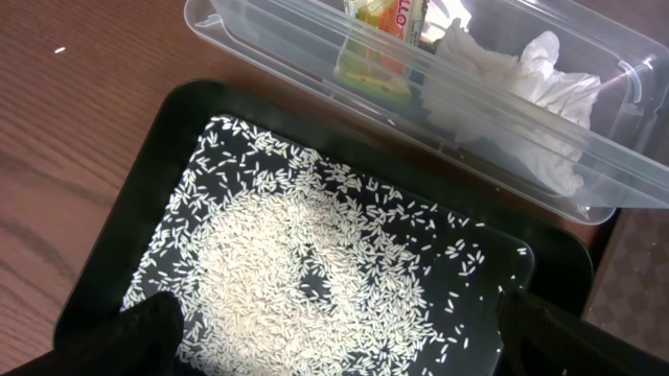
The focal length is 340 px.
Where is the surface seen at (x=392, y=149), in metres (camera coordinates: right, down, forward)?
(0.039, -0.027, 0.237)

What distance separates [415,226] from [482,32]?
0.147 meters

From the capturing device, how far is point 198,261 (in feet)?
0.753

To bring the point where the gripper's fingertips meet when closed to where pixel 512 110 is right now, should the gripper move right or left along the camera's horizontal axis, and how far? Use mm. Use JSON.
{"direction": "right", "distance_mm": 72}

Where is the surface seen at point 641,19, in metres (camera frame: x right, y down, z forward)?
(0.221, -0.123, 0.244)

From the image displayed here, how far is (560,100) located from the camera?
20.6 cm

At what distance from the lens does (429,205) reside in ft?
0.761

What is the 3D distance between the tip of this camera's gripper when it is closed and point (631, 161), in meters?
0.131

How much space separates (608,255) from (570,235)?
0.198 ft

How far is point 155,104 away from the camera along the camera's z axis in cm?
24.2

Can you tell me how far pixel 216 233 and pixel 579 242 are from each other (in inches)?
8.87

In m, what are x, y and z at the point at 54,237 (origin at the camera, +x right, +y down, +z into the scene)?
(-0.197, 0.034, 0.235)

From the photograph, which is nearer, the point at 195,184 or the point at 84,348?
the point at 84,348

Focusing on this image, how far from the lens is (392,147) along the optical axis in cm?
23.7

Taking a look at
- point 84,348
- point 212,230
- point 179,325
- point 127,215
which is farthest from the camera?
point 212,230

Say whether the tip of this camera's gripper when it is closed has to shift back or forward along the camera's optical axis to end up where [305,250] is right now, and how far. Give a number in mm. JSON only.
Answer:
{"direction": "forward", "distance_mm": 134}

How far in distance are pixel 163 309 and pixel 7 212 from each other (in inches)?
9.42

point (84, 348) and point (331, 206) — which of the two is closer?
point (84, 348)

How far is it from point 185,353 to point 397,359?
0.465ft

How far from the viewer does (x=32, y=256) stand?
23.4 cm

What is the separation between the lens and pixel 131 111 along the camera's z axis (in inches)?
9.52

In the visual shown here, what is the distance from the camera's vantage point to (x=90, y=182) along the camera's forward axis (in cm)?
23.8

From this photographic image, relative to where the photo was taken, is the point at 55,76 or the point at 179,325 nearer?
the point at 179,325

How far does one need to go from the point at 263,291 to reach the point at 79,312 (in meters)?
0.108

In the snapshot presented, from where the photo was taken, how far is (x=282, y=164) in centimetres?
23.5

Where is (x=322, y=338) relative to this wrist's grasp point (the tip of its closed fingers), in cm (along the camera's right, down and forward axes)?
(-0.8, 6.6, 12.9)

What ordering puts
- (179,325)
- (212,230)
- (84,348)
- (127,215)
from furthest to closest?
(212,230) > (127,215) > (179,325) > (84,348)
